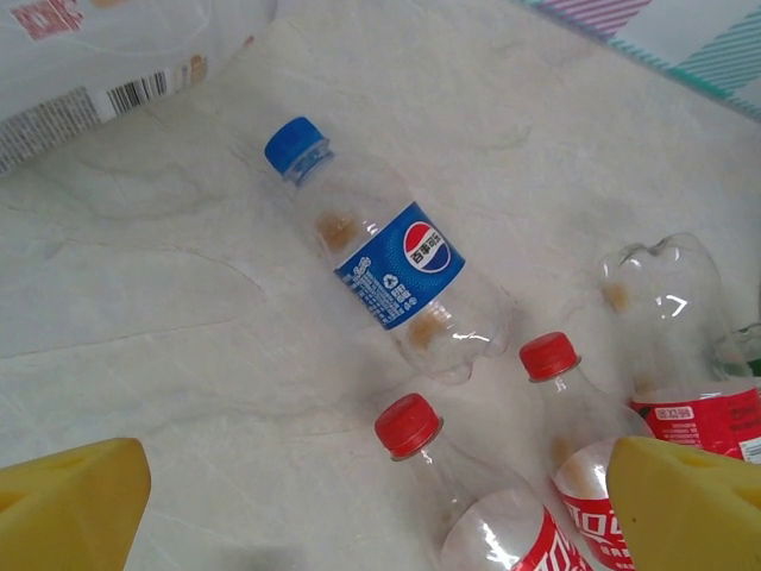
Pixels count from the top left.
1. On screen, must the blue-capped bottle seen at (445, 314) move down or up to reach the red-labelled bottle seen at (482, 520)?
down
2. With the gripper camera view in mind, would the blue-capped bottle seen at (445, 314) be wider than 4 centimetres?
yes
